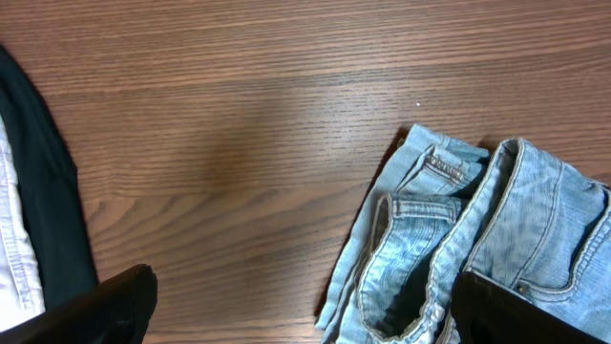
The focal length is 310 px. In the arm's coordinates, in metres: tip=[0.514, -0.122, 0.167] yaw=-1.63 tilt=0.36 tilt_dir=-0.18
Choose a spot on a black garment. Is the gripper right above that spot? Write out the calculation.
Black garment: at (45, 167)
Going straight down, the gripper lands at: (297, 192)
Error right in the image ~ -0.206 m
Error up in the image ~ 0.020 m
Image right, in the arm's axes = (cos(yaw), sin(yaw)) = (cos(-1.63), sin(-1.63)) = (-0.059, -0.998)
Image up, in the arm's axes = (-sin(yaw), cos(yaw)) = (0.998, -0.059)
Move = error right * image right + error up * image up = -0.206 * (-0.059, -0.998) + 0.020 * (0.998, -0.059) = (0.032, 0.204) m
Goal = tip + move = (0.514, -0.122) + (0.032, 0.204) = (0.546, 0.082) m
Distance to move = sqrt(0.032**2 + 0.204**2) = 0.206 m
Lined up (within 0.02 m)? 0.206 >= 0.02, so no
